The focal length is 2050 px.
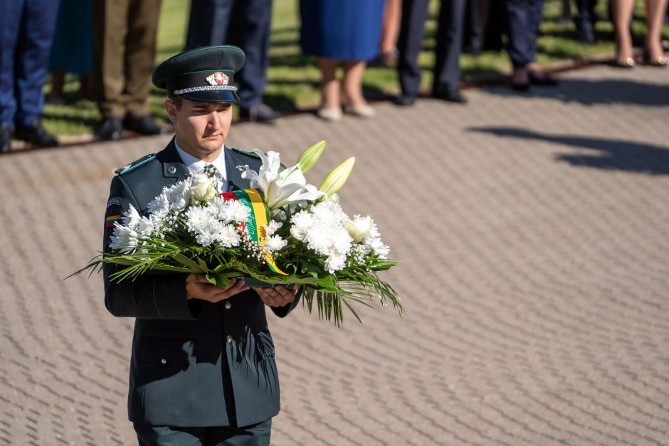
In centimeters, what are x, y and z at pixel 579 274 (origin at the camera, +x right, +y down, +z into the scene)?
(158, 33, 1320)

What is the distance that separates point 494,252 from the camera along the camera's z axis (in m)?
13.9

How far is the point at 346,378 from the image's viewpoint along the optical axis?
35.2 ft

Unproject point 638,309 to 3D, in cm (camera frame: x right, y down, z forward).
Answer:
(182, 52, 1230)

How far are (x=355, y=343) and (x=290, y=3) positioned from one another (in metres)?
22.7

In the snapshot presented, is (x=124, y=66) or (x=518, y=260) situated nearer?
(x=518, y=260)

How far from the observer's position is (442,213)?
14992 millimetres

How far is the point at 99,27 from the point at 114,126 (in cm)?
81

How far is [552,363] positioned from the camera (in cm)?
1103

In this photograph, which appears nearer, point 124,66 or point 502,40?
point 124,66

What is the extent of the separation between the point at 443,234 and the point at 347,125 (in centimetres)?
403

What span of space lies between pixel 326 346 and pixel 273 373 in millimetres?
4807

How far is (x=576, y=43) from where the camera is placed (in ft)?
78.8

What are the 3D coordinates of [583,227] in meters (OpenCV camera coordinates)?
(1.78, 0.04, 14.65)

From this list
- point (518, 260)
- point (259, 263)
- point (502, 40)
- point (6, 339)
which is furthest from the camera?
point (502, 40)

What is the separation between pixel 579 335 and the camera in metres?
11.7

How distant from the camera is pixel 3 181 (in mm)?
15148

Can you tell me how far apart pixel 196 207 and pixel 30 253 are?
769cm

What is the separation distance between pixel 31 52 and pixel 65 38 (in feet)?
7.79

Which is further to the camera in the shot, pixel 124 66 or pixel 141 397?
pixel 124 66

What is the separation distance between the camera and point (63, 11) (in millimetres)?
18125

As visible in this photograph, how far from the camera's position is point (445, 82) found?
19609 millimetres

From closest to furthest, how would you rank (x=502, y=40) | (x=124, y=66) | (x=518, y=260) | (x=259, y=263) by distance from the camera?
1. (x=259, y=263)
2. (x=518, y=260)
3. (x=124, y=66)
4. (x=502, y=40)
